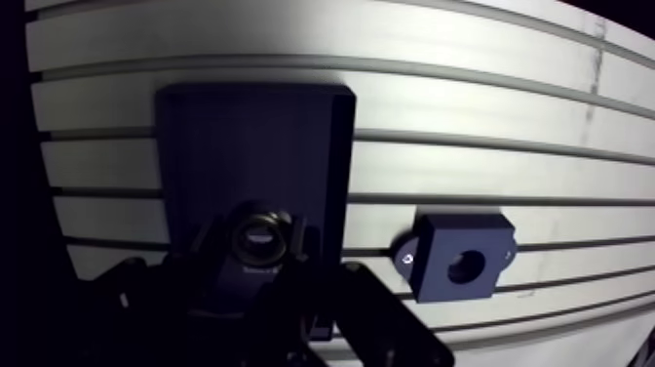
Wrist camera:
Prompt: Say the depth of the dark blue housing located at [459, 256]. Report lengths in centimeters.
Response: The distance from the camera to the dark blue housing located at [459, 256] is 30.5cm.

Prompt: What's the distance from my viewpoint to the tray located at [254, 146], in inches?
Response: Looking through the camera, the tray located at [254, 146] is about 10.0in away.

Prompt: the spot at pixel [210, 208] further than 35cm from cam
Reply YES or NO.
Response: NO

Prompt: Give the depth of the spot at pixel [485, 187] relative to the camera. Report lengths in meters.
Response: The estimated depth of the spot at pixel [485, 187] from the camera is 0.286m.

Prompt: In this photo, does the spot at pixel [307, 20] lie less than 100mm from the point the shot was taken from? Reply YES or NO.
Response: NO

